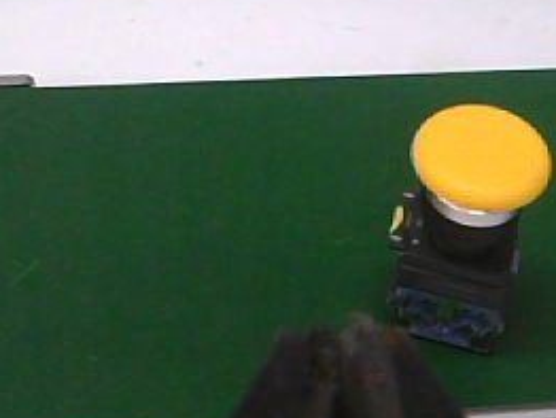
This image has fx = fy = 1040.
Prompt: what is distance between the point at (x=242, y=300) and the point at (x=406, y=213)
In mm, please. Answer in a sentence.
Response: Measured in 3D, the distance from the point at (x=242, y=300) to the point at (x=406, y=213) is 61 millimeters.

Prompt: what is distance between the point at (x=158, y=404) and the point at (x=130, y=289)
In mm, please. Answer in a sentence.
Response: Measured in 3D, the distance from the point at (x=158, y=404) to the point at (x=130, y=289) is 43 millimeters.

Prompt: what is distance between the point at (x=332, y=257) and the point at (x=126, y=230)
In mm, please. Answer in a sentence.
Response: Measured in 3D, the distance from the point at (x=332, y=257) to the point at (x=126, y=230) is 70 millimeters.

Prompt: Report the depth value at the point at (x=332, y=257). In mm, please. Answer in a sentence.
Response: The z-distance from the camera to the point at (x=332, y=257) is 348 millimeters.

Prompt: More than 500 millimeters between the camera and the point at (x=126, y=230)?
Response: No

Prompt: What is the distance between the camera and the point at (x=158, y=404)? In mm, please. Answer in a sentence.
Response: The estimated depth of the point at (x=158, y=404) from the camera is 312 millimeters.

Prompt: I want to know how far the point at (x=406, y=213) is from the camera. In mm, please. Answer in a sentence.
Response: From the lens, the point at (x=406, y=213) is about 317 millimeters away.

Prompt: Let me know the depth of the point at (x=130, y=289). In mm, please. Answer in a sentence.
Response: The camera sees the point at (x=130, y=289) at a depth of 338 millimeters.

